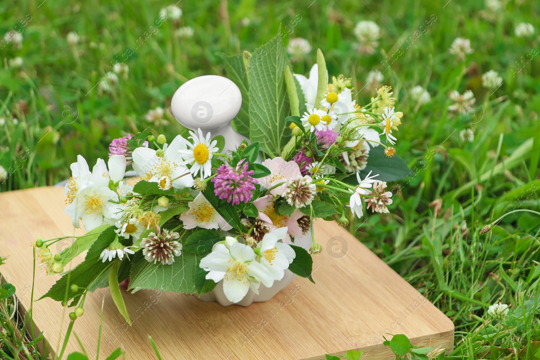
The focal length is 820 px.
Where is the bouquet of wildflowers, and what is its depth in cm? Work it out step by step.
Position in the image: (229, 189)
Edge pixels: (51, 273), (402, 114)
Size in pixels = sqrt((402 - 51)^2 + (273 - 114)^2) = 385 px
Actual size: about 23.8 cm
Distance from the camera = focal length * actual size / size in pixels = 820 * 23.8 / 385 = 50.7 cm
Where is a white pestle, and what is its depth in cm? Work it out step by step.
Position in the image: (209, 107)
Edge pixels: (182, 85), (248, 140)
Size in pixels = sqrt((248 - 182)^2 + (140 - 85)^2) = 86 px
Actual size: about 5.4 cm
Distance from the camera = focal length * actual size / size in pixels = 820 * 5.4 / 86 = 51.5 cm
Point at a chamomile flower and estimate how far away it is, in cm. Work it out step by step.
Position in the image: (199, 154)
Edge pixels: (199, 128), (201, 176)
Size in pixels = sqrt((201 - 199)^2 + (176 - 128)^2) = 48 px
Actual size: about 2.8 cm
Distance from the camera = focal length * actual size / size in pixels = 820 * 2.8 / 48 = 47.8 cm
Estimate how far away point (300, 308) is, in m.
0.566
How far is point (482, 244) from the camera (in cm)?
66.1
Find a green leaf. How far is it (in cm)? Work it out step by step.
Position in the image: (269, 97)
Edge pixels: (269, 41), (269, 154)
Size in pixels = 154 - 41 = 113 px
Actual size: about 7.5 cm
Distance from the camera = focal length * actual size / size in pixels = 820 * 7.5 / 113 = 54.4 cm
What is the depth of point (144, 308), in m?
0.557
